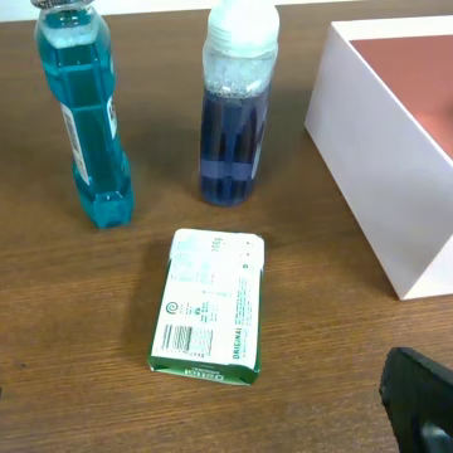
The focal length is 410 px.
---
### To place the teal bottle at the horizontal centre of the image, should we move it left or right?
Right

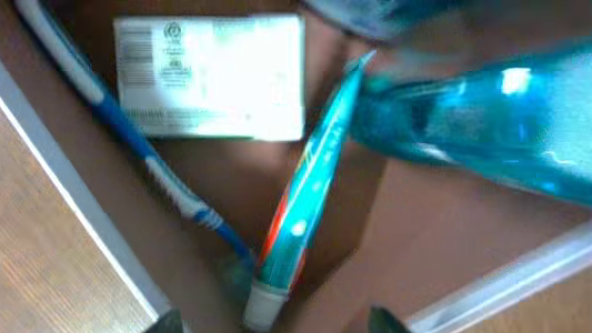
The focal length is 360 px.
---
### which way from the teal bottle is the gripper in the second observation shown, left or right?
Left

